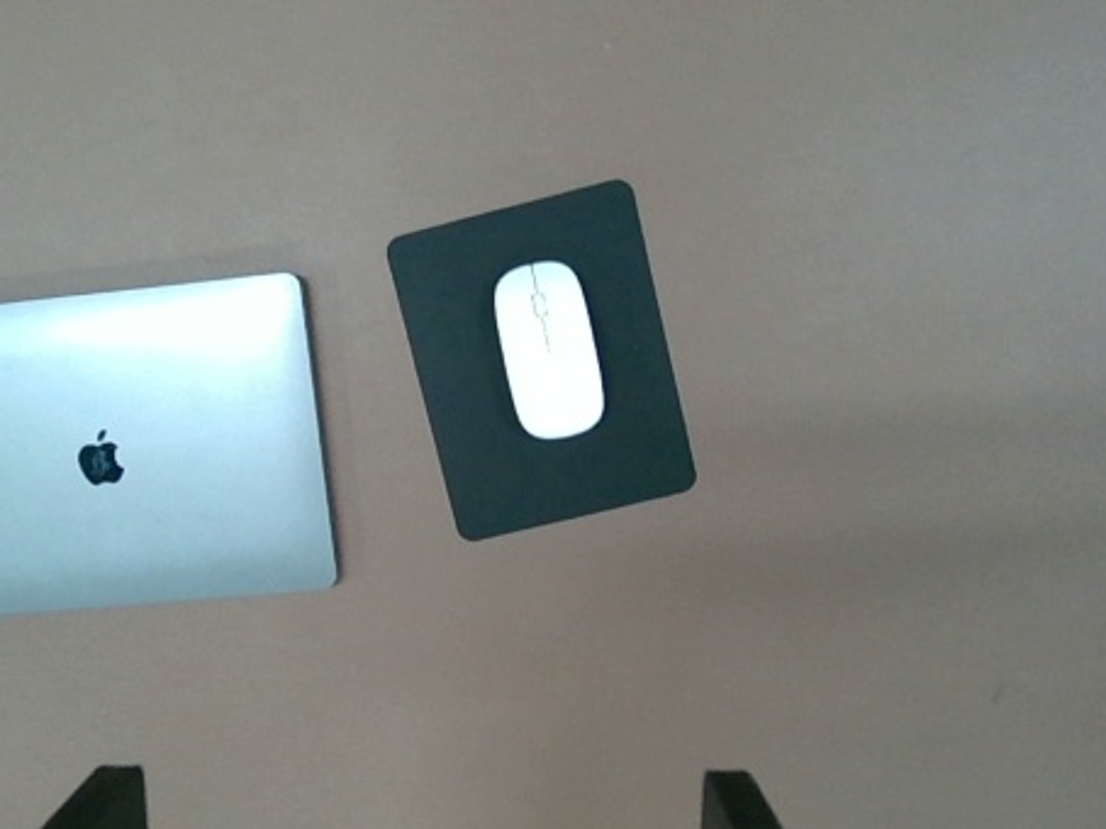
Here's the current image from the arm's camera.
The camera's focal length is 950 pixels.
Which way should the laptop be pushed to move it toward the middle of the photo, right or left?
1: right 2: left
Answer:
1
Suppose the laptop is pushed on its left side, camera view. Does it slide toward the mouse?
1: yes 2: no
Answer:
1
True or false: the laptop is not larger than the mouse in real life?
1: false 2: true
Answer:
1
Would the laptop take up less room on the table than the mouse?
1: yes 2: no
Answer:
2
